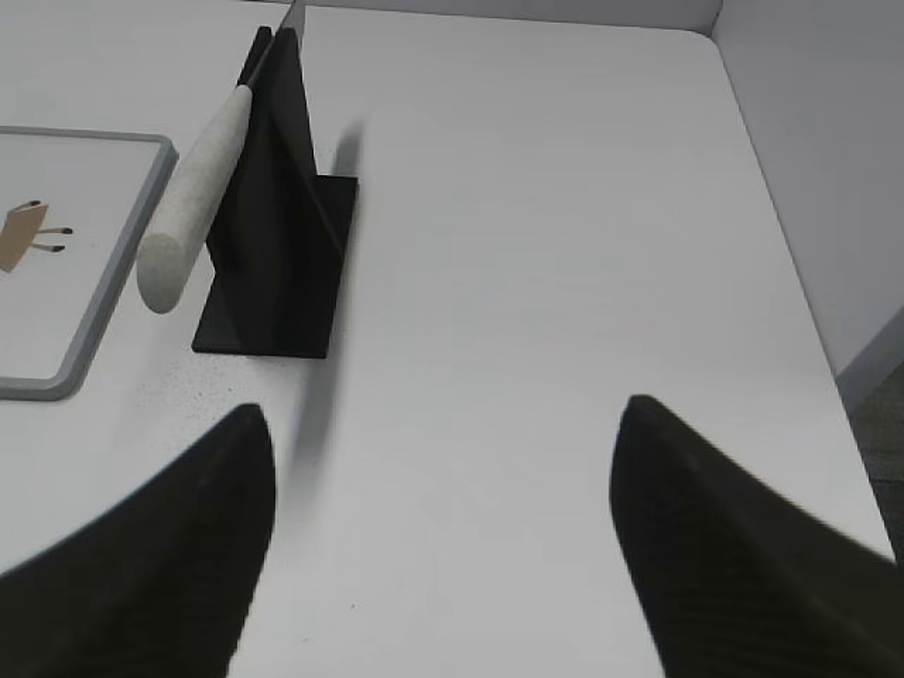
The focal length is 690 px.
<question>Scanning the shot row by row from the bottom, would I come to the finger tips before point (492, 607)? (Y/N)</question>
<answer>N.</answer>
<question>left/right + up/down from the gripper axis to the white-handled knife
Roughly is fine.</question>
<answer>Left: 4 in, up: 0 in.</answer>
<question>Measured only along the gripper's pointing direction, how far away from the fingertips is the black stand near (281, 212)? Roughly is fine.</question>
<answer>Approximately 11 in.</answer>
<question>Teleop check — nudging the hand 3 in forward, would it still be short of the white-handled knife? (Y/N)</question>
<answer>Y.</answer>
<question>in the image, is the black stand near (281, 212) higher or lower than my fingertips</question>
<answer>Higher.</answer>
